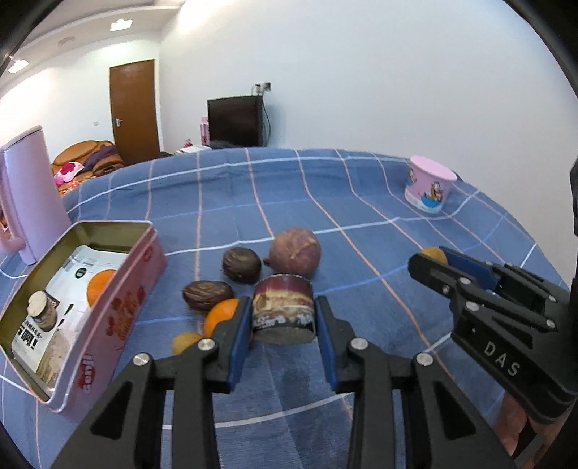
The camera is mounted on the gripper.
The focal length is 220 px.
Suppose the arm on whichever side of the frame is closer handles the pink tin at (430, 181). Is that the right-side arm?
Yes

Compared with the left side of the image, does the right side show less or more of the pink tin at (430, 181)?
More

